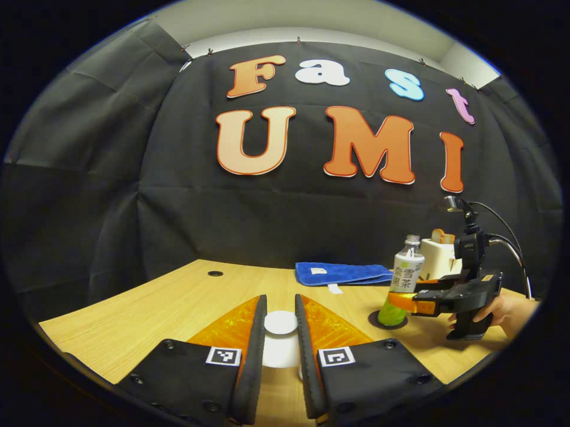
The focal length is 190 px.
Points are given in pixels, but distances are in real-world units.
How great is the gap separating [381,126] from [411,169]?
222 millimetres

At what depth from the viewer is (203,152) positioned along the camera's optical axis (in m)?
0.664

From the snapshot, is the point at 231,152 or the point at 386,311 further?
the point at 231,152

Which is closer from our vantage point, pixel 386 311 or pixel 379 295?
pixel 386 311

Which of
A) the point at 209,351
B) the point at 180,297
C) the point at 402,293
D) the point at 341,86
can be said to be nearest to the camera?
the point at 209,351

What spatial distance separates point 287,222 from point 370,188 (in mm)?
341

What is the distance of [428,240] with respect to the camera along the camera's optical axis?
563 mm

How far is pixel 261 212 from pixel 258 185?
109mm

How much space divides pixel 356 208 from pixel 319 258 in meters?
0.258

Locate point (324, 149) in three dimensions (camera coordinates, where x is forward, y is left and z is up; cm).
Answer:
(65.4, -14.6, 27.0)

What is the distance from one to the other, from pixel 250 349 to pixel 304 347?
0.028 m

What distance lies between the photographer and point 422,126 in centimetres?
54.5

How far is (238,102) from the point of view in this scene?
645 millimetres

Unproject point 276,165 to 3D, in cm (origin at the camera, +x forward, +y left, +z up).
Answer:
(67.1, 3.1, 19.8)

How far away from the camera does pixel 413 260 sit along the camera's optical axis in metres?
0.277

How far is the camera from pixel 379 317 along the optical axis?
0.331m

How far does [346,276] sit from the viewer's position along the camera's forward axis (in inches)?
22.93

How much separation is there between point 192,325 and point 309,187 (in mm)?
597

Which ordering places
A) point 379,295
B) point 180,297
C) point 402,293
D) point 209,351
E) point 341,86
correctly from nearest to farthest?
point 209,351, point 402,293, point 180,297, point 379,295, point 341,86

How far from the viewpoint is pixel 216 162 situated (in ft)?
2.198

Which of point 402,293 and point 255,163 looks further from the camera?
point 255,163

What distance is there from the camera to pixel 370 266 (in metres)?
0.642

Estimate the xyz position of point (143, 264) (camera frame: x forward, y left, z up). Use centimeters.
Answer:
(64.0, 62.0, -25.1)
